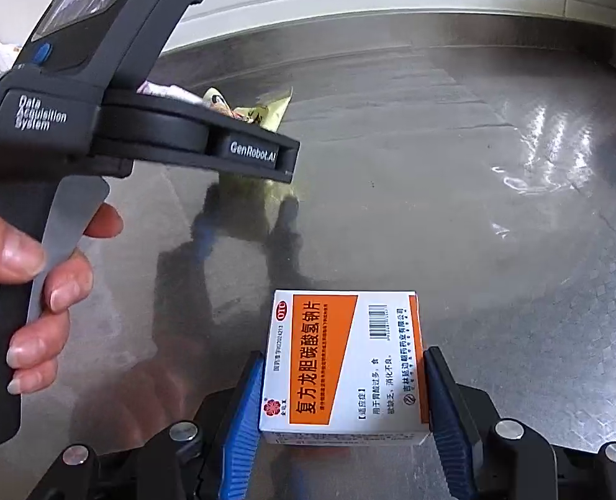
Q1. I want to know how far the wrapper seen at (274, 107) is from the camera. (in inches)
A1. 9.8 in

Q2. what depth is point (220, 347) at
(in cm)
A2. 16.3 cm

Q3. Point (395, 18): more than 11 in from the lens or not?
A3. yes

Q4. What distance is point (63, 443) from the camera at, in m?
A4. 0.135 m

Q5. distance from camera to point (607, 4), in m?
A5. 0.356 m

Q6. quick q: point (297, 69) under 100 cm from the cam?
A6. yes

